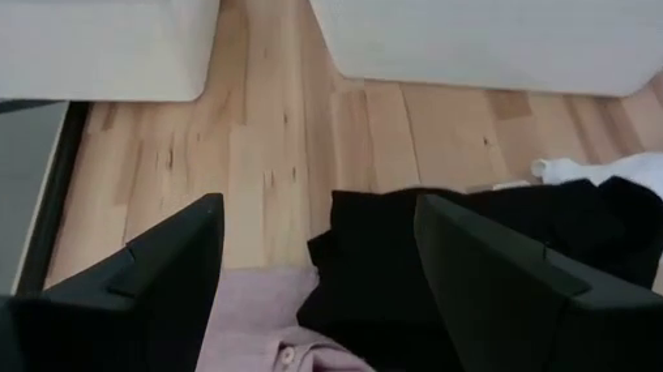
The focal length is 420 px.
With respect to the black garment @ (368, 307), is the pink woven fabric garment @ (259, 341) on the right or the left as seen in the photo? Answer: left
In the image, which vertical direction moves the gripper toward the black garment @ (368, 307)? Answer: down
